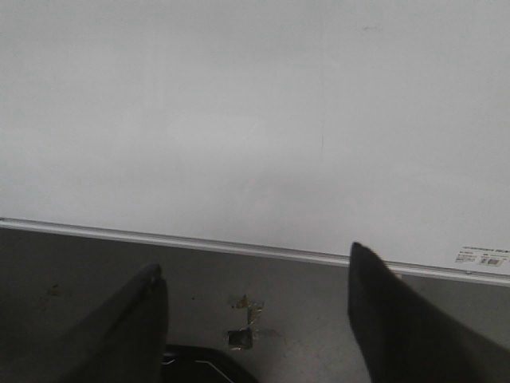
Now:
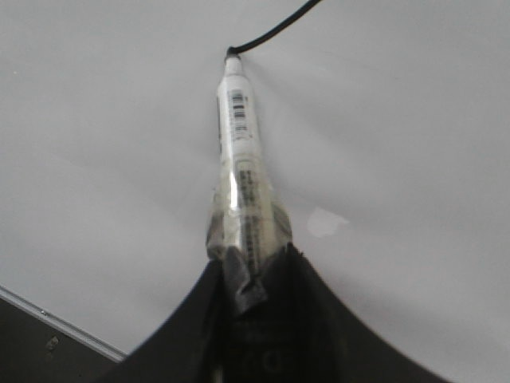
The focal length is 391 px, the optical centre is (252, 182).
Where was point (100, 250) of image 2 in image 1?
[12, 137]
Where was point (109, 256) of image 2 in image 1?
[21, 139]
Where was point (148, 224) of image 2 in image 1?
[34, 99]
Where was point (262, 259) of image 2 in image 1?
moved
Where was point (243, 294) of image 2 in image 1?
on the gripper
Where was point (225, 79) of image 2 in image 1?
out of view
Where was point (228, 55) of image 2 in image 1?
out of view
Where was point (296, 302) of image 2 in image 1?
on the gripper
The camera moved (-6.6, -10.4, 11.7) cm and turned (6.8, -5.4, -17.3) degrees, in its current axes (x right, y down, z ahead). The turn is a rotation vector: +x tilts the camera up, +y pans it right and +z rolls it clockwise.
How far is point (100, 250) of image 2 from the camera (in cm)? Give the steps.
In image 1: (12, 137)
Lens distortion: small
With the camera's turn undone = (12, 137) rotated by (-6.8, 5.4, 17.3) degrees = (78, 125)
Parallax in y = 125 - 250 = -125 px
Pixels from centre = 125 - 182 = -57 px
Depth = (focal length * move down - pixels from centre * move ahead) / parallax = (391 * (-10.4) - (-57) * 11.7) / (-125) = (-4066.4 - (-666.9)) / (-125) = -3399.5 / (-125) = 27.2 cm
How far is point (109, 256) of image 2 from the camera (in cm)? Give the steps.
In image 1: (21, 139)
Lens distortion: small
With the camera's turn undone = (21, 139) rotated by (-6.8, 5.4, 17.3) degrees = (85, 129)
Parallax in y = 129 - 256 = -127 px
Pixels from centre = 129 - 182 = -53 px
Depth = (focal length * move down - pixels from centre * move ahead) / parallax = (391 * (-10.4) - (-53) * 11.7) / (-127) = (-4066.4 - (-620.1)) / (-127) = -3446.3 / (-127) = 27.1 cm
